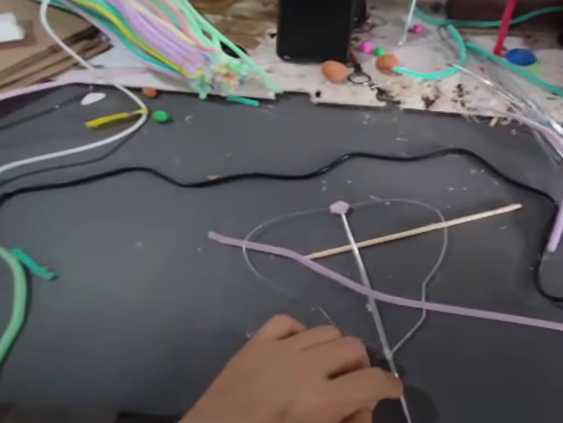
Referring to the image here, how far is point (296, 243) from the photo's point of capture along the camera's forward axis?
1.161 feet

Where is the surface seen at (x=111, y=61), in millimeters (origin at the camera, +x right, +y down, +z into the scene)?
(-173, -209, 497)

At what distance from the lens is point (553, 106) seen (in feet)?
1.299

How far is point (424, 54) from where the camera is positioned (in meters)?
0.460

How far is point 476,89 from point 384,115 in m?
0.106

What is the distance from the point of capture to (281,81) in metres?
0.457

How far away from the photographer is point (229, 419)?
23.0 centimetres

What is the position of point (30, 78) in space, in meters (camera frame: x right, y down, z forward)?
(-0.240, -0.175, 0.483)

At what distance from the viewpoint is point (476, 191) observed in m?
0.359

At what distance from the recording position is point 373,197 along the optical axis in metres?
0.372

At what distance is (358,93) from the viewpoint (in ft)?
1.399

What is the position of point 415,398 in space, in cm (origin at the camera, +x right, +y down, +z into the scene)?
(8.8, 15.9, 28.1)

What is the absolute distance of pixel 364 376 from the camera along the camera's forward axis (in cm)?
24.2
